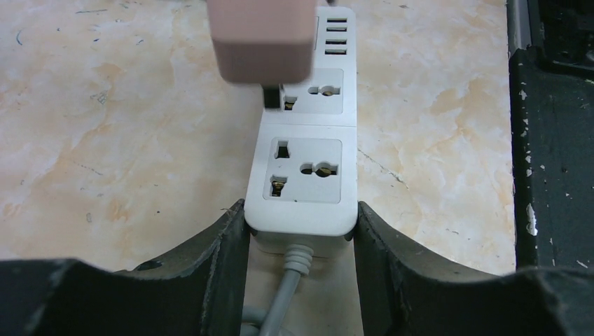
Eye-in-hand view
With a depth crop keeping only points closer than some threshold, which of the plug near (260, 38) or the white power strip near (301, 178) could be kept while the other is removed? Format: JSON Answer: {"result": "the plug"}
If the picture were flipped upside down, would the white power strip near (301, 178) be above the plug near (260, 38)? Format: JSON Answer: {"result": "yes"}
